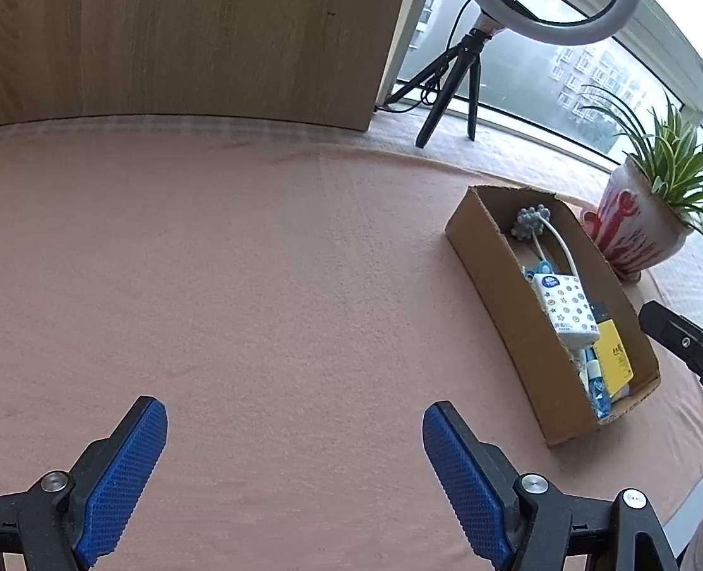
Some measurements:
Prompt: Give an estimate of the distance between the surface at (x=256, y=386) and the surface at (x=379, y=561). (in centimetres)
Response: Straight line: 14.5 centimetres.

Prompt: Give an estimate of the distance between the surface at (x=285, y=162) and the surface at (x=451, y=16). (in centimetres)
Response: Straight line: 41.0 centimetres.

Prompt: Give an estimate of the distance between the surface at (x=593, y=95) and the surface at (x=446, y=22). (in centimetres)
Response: Straight line: 42.5 centimetres.

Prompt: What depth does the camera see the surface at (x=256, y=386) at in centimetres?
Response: Roughly 24.9 centimetres.

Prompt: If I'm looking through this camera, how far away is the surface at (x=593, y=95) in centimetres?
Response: Maybe 67.2 centimetres.

